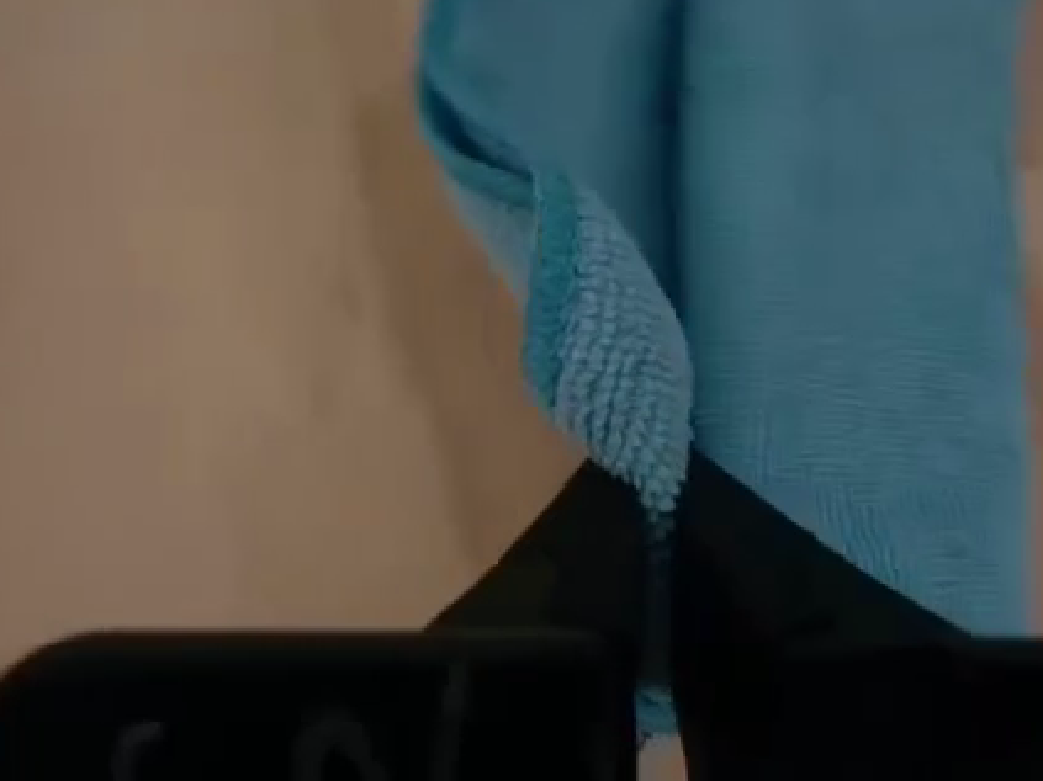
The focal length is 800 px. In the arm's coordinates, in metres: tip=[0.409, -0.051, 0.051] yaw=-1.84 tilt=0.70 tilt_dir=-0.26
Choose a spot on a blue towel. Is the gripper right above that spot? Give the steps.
Blue towel: at (716, 70)
Going straight down, the gripper lands at: (640, 528)
Gap right in the image ≈ 0.017 m
Gap up in the image ≈ 0.091 m
Image right, in the arm's axes = (cos(yaw), sin(yaw)) = (cos(-1.84), sin(-1.84)) = (-0.266, -0.964)
Image up, in the arm's axes = (-sin(yaw), cos(yaw)) = (0.964, -0.266)
Move = gap right · image right + gap up · image up = 0.017 · (-0.266, -0.964) + 0.091 · (0.964, -0.266) = (0.083, -0.041) m
Target = tip + move = (0.409, -0.051) + (0.083, -0.041) = (0.492, -0.092) m
Length of the move = √(0.083² + (-0.041)²) = 0.093 m
Lined up (within 0.02 m)? 0.093 ≥ 0.02, so no
